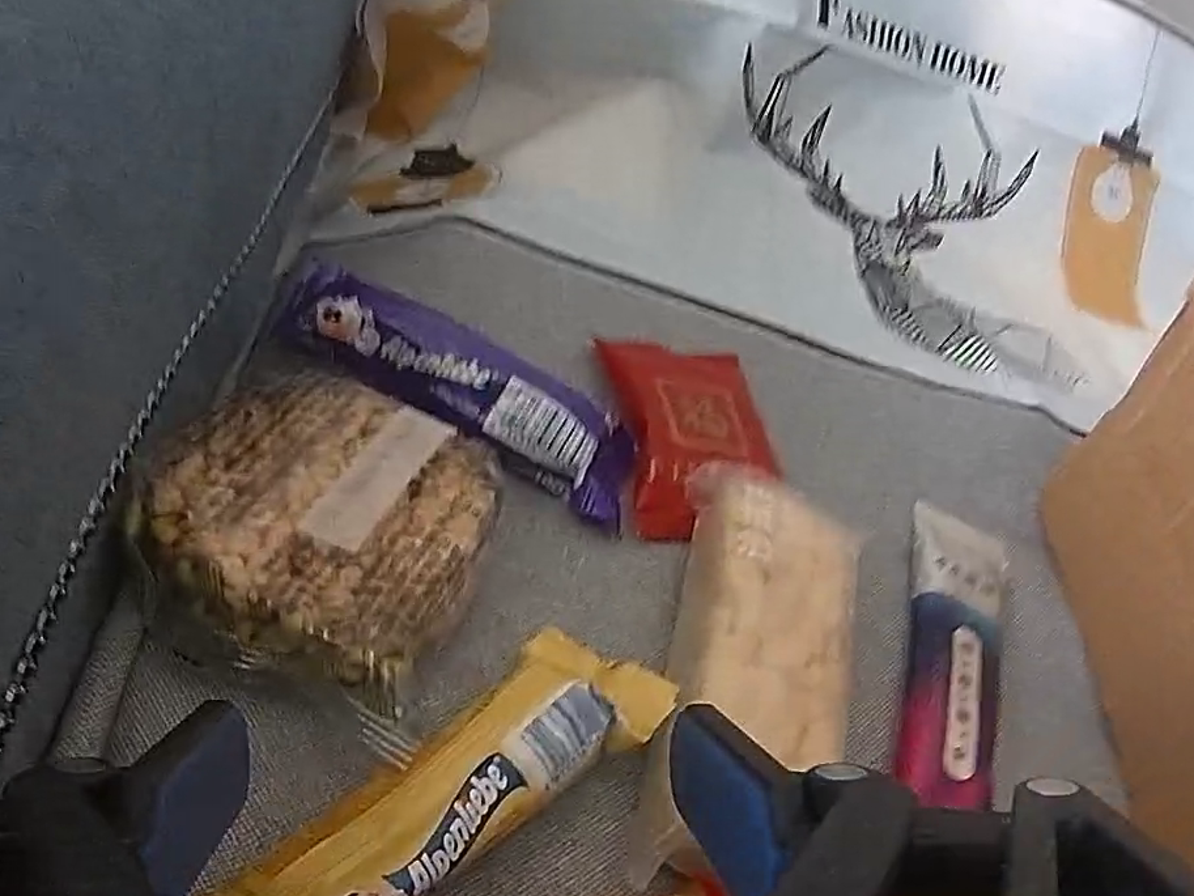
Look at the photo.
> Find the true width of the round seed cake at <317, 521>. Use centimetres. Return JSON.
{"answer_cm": 7.8}
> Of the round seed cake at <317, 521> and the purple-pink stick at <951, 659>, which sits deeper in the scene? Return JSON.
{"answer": "purple-pink stick"}
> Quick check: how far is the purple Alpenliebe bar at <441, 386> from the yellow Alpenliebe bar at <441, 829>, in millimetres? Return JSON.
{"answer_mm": 133}
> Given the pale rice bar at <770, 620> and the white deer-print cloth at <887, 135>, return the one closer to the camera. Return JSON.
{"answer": "pale rice bar"}
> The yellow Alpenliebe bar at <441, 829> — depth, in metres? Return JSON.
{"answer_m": 0.173}
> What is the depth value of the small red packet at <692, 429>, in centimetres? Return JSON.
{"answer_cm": 28.6}
